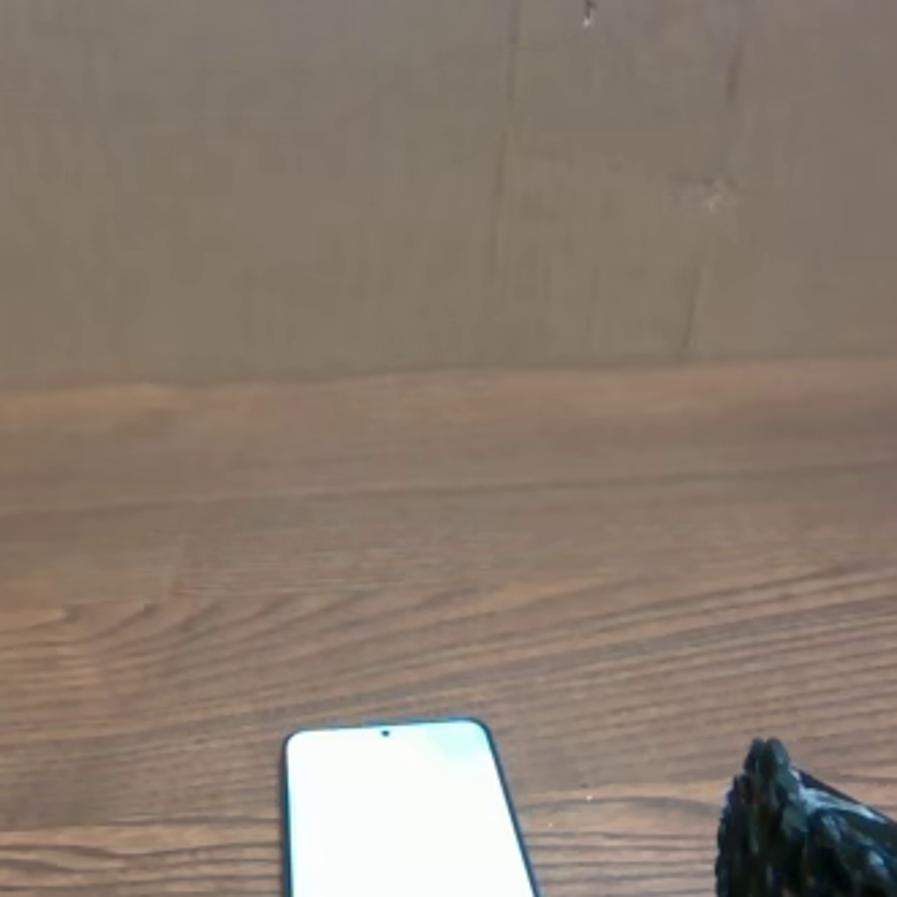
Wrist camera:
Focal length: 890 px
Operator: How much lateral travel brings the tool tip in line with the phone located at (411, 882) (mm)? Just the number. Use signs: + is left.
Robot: -29
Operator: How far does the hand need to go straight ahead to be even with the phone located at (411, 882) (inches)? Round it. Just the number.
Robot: 5
